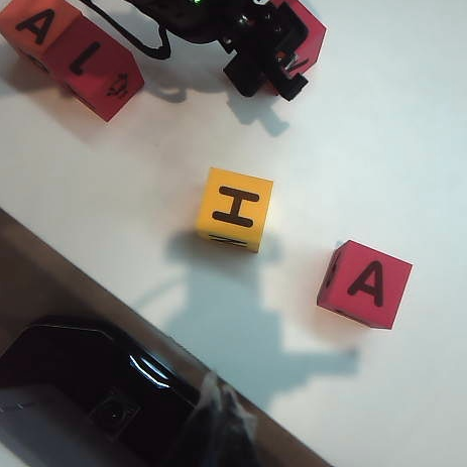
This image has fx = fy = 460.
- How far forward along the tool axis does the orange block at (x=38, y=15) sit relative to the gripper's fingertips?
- 13.6 inches
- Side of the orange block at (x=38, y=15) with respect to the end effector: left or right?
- left
